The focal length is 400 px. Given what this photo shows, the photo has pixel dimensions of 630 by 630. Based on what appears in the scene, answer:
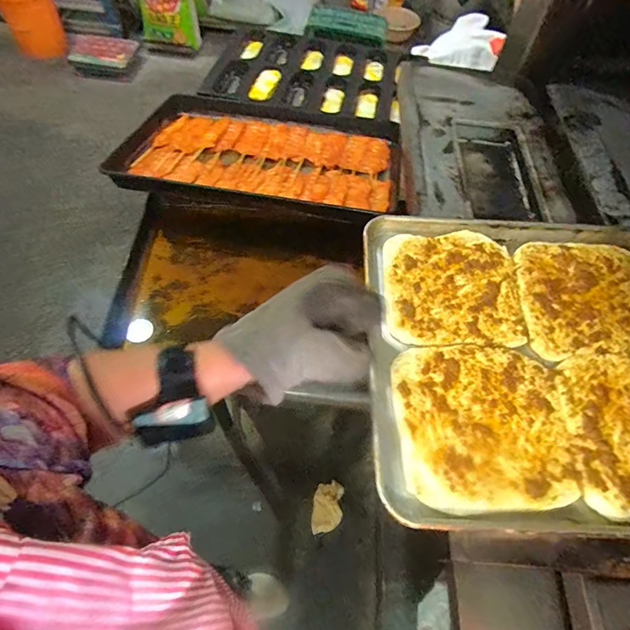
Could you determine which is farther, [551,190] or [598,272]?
[551,190]

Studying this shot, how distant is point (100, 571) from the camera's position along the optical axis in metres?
0.203

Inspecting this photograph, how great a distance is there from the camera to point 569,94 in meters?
0.844

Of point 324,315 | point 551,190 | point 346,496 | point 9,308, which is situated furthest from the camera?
point 9,308

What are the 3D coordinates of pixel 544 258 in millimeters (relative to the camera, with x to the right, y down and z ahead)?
(329, -80, 584)

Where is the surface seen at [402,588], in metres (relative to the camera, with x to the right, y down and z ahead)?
(0.220, 0.690, 1.016)

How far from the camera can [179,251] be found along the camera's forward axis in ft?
2.712

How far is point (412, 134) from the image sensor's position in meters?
0.747

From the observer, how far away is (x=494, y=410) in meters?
0.468

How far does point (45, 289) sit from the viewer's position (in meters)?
1.748

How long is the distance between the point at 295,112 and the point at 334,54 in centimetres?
31.3

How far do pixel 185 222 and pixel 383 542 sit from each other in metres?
0.995

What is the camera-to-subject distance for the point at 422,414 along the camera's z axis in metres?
0.454

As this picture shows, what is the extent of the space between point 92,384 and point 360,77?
120.7 cm

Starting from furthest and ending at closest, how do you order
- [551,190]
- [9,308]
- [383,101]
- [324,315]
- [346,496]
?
[9,308], [346,496], [383,101], [551,190], [324,315]

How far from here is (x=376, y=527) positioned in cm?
117.1

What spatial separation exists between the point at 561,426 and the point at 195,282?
63.8 centimetres

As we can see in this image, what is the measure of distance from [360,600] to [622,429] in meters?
0.969

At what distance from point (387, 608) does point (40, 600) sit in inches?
42.52

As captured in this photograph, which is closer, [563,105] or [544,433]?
[544,433]

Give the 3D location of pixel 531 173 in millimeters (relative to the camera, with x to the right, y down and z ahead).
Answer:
(386, -253, 726)

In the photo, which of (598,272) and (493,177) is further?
(493,177)

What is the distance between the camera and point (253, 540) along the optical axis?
1237 mm
